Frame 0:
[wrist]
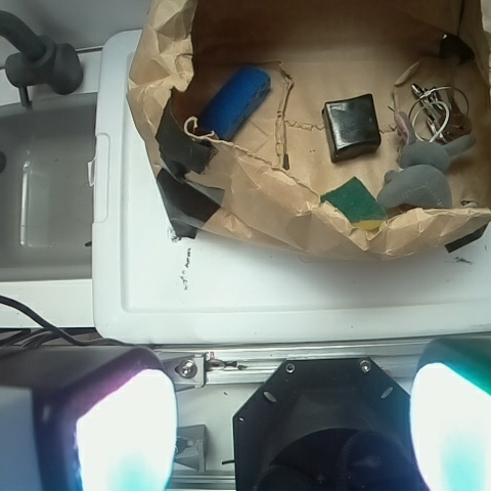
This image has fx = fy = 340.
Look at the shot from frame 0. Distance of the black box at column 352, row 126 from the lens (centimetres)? approx. 28.3 centimeters
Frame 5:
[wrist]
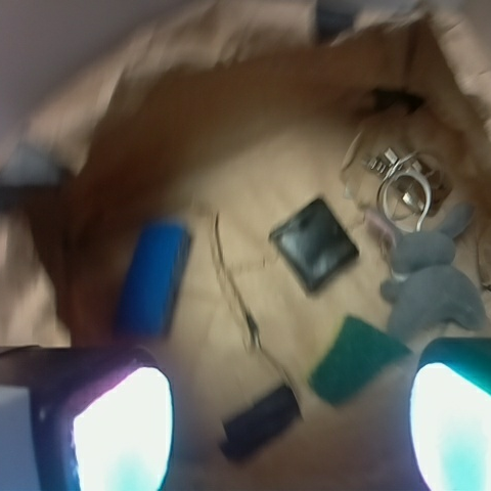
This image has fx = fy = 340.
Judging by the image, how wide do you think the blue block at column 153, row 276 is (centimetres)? approx. 3.3 centimeters
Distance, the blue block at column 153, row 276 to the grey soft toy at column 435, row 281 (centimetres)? approx. 16.9 centimeters
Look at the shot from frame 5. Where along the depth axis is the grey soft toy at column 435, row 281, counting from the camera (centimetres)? approx. 19.2 centimeters
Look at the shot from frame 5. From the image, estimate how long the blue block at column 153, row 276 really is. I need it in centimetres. approx. 7.6 centimeters
